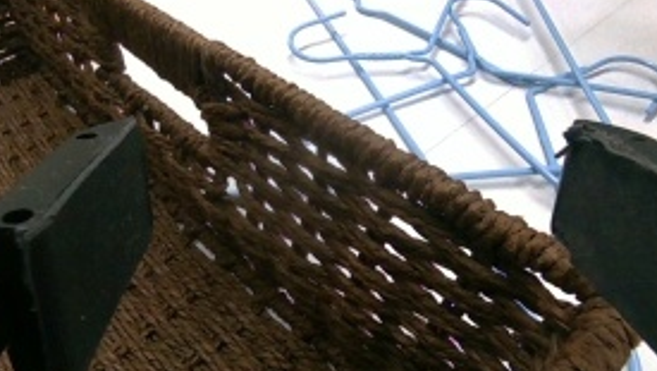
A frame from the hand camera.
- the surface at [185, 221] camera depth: 0.262 meters
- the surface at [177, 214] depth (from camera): 0.265 meters
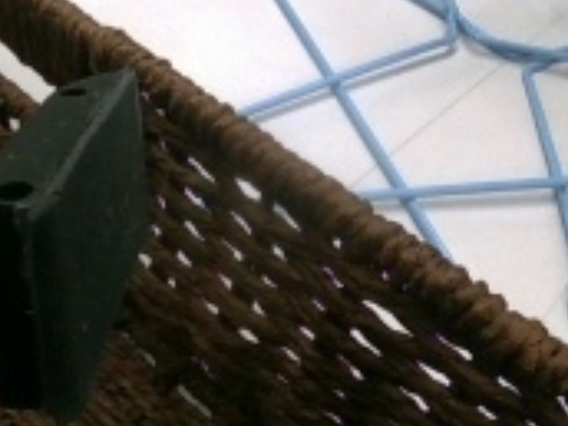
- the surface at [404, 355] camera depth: 0.146 meters
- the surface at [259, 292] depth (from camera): 0.173 meters
